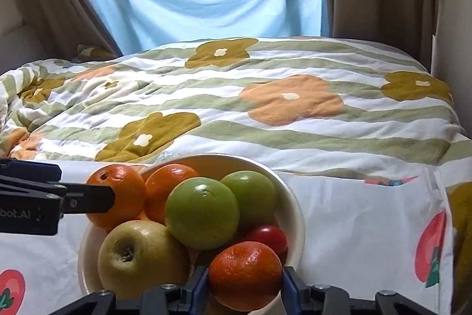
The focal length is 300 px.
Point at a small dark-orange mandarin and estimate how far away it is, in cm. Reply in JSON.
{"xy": [245, 274], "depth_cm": 12.5}
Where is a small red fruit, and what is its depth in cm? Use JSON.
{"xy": [271, 236], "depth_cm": 23.0}
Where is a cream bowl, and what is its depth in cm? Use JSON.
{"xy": [290, 205], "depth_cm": 25.0}
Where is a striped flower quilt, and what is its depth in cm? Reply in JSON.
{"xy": [239, 100], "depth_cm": 80.3}
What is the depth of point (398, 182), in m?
0.290
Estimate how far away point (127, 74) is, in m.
1.086
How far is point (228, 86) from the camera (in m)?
0.877
